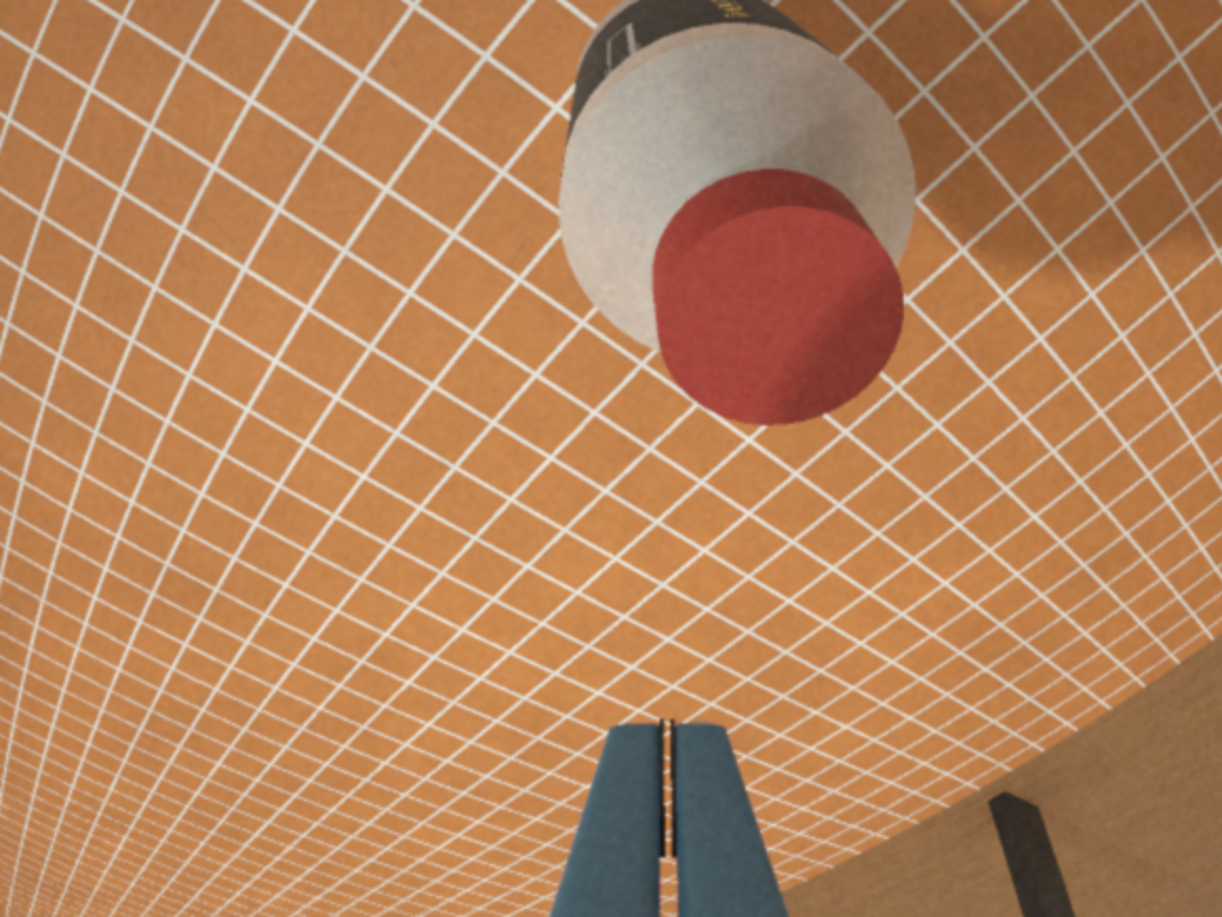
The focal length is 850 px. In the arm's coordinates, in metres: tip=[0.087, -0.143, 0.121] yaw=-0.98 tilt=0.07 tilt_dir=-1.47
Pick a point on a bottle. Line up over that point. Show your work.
Bottle: at (738, 203)
Where the gripper would land: (629, 239)
Error right in the picture ≈ 0.010 m
Error up in the picture ≈ 0.053 m
Picture right, in the arm's axes = (cos(yaw), sin(yaw)) = (cos(-0.98), sin(-0.98)) = (0.557, -0.830)
Picture up, in the arm's axes = (-sin(yaw), cos(yaw)) = (0.830, 0.557)
Move = error right * picture right + error up * picture up = 0.010 * (0.557, -0.830) + 0.053 * (0.830, 0.557) = (0.050, 0.021) m
Goal = tip + move = (0.087, -0.143) + (0.050, 0.021) = (0.137, -0.122) m
Length of the move = sqrt(0.050^2 + 0.021^2) = 0.054 m
Lined up to begin with (within 0.02 m)? 0.054 >= 0.02, so no
